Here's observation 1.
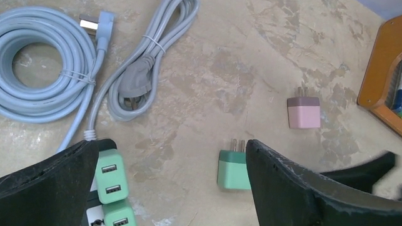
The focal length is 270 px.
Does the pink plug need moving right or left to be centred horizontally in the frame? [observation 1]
Left.

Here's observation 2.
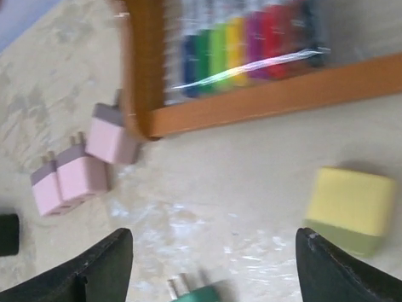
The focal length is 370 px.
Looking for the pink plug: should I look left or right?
Left.

